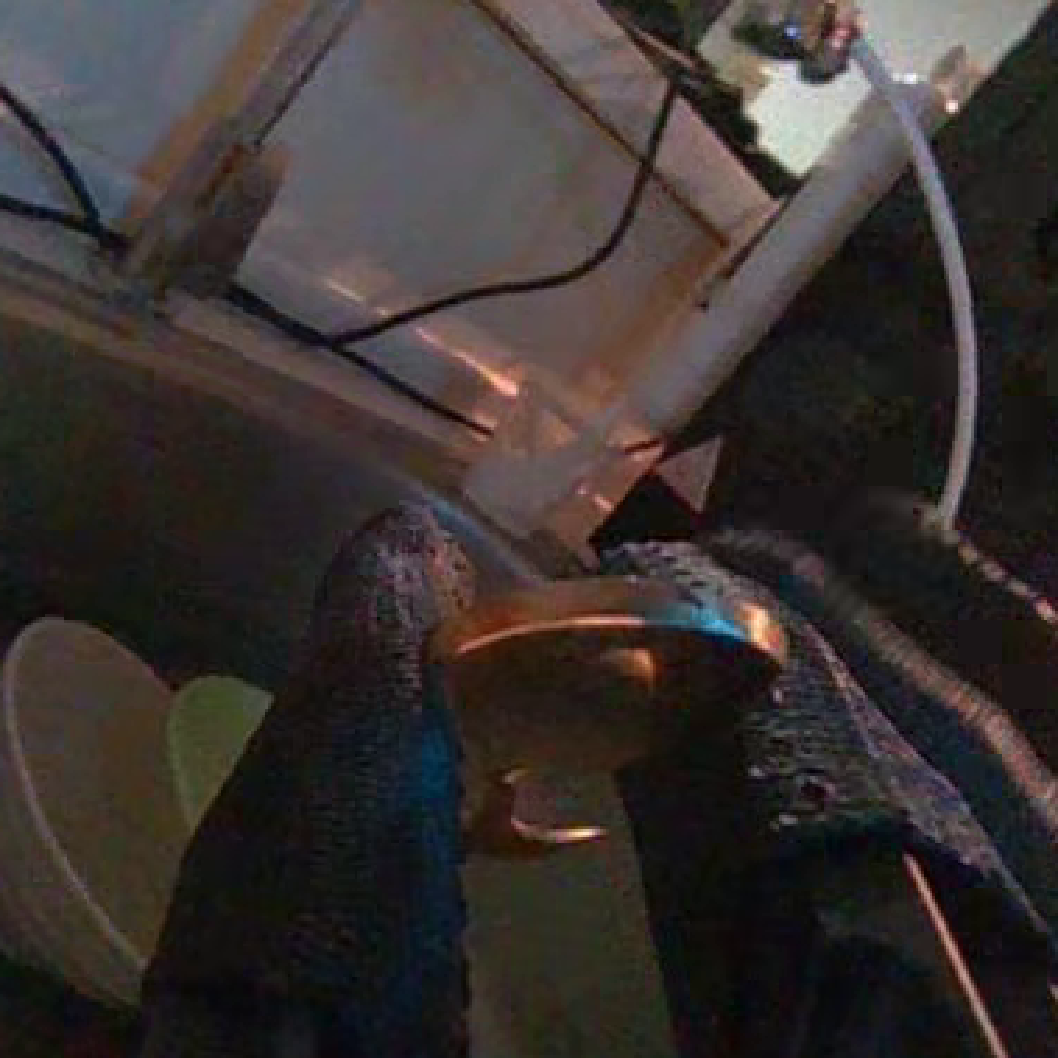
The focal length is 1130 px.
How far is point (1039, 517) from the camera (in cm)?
49.9
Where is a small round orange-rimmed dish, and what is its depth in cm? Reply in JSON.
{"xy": [601, 651], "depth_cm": 7.5}
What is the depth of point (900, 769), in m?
0.068
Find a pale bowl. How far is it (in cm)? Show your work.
Pixel: (71, 791)
Endpoints: (29, 961), (119, 644)
Span in pixels = √((119 - 29)² + (961 - 644)²) = 330 px
Actual span ≈ 12.5 cm
Depth = focal length · actual span / span in pixels = 1130 · 12.5 / 330 = 42.8 cm
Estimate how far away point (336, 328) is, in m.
0.629
